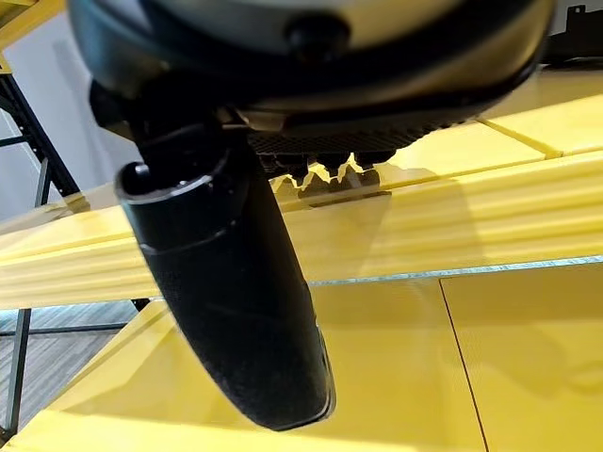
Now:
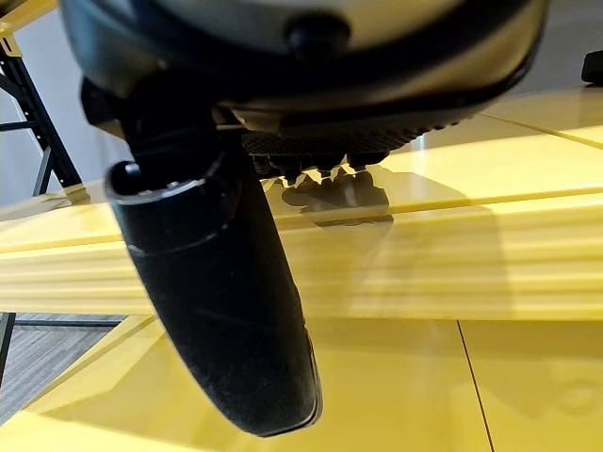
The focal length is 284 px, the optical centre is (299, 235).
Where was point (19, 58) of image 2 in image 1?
[9, 75]
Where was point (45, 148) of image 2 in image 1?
[42, 160]
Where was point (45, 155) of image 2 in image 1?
[43, 167]
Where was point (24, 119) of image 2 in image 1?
[19, 133]
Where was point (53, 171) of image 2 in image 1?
[52, 182]
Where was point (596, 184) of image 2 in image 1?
[476, 165]
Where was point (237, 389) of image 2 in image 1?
on the gripper
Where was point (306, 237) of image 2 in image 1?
hidden
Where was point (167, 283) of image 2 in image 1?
on the gripper
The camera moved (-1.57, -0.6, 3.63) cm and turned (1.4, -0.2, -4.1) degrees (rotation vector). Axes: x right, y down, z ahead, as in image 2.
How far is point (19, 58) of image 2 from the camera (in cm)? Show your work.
Match in image 1: (9, 75)
Lens distortion: too large to triangulate
Depth by eye ~ 66.2 cm
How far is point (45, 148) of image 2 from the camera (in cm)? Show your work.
Match in image 1: (42, 160)
Lens distortion: small
Without the rotation = (42, 160) rotated by (-1.4, 0.2, 4.1) degrees = (51, 150)
Disparity in x = 51 - 45 = 6 px, too small to triangulate
Depth by eye ~ 76.6 cm
